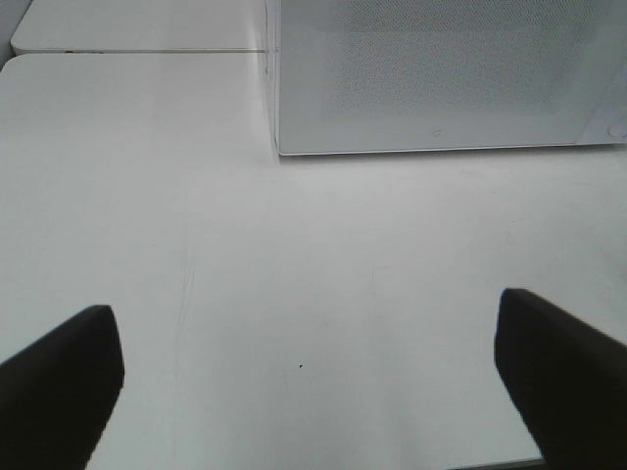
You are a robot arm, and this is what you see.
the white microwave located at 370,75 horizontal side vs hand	Right
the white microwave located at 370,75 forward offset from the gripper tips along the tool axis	38.8 centimeters
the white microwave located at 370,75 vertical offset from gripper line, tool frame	Up by 3.0 centimeters
